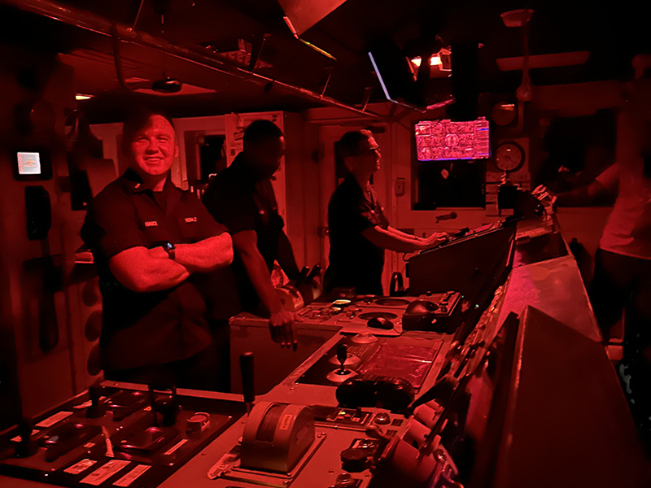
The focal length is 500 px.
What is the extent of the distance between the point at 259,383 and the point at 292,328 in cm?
37

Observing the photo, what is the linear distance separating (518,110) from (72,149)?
3942 mm

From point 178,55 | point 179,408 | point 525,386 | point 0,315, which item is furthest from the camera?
point 0,315

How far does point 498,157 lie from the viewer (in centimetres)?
500

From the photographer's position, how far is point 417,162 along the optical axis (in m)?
5.39

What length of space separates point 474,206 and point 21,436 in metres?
4.72

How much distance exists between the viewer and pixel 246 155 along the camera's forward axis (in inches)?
105

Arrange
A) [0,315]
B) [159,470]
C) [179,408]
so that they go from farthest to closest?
[0,315] > [179,408] > [159,470]

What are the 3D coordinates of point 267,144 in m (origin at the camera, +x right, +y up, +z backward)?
(-0.31, 0.53, -2.68)

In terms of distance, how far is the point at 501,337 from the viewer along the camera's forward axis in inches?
29.2

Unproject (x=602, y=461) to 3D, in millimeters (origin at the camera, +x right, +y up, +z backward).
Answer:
(311, -244, -562)

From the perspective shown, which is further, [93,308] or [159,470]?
[93,308]

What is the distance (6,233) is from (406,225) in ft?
12.2

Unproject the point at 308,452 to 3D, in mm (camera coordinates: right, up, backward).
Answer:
(-40, -475, -1139)

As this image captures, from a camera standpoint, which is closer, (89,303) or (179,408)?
(179,408)

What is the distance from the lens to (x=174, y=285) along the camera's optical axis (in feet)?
6.82

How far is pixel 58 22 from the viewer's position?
263cm

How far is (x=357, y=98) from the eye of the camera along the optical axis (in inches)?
203

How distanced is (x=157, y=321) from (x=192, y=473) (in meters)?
1.02

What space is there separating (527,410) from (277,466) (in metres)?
0.67

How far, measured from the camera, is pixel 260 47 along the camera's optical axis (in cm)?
215

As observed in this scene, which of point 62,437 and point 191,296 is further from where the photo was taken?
point 191,296

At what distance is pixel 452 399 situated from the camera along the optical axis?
2.08 ft
